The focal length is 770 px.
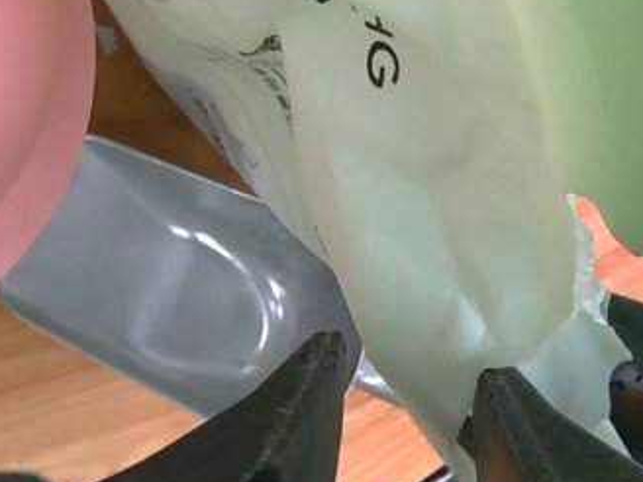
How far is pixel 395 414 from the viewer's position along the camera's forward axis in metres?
0.38

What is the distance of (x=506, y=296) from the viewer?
129 millimetres

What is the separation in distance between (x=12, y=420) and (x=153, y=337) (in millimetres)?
53

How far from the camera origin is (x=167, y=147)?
0.29 meters

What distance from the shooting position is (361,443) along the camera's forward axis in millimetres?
366

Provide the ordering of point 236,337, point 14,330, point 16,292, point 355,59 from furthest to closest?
point 236,337 → point 14,330 → point 16,292 → point 355,59

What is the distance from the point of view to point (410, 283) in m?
0.13

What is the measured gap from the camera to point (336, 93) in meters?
0.12

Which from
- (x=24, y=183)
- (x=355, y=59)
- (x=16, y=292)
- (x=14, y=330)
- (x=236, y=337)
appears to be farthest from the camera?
(x=236, y=337)

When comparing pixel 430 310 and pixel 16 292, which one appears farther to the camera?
pixel 16 292

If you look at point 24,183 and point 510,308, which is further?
point 24,183

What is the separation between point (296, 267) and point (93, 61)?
15.0 centimetres

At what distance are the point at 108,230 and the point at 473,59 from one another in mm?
168

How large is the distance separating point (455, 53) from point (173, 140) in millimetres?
188

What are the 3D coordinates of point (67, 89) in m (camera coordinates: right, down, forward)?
(-0.052, -0.031, 0.165)

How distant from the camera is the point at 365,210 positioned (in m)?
0.13

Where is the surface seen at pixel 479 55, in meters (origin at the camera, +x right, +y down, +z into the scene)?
(0.024, -0.028, 0.114)

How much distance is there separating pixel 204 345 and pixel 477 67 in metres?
0.21

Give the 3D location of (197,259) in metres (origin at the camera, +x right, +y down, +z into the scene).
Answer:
(-0.045, 0.007, 0.290)

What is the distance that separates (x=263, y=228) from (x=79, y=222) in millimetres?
73

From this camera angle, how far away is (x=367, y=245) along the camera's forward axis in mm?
132

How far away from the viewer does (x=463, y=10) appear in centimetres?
11.1

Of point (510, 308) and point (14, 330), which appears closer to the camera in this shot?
point (510, 308)
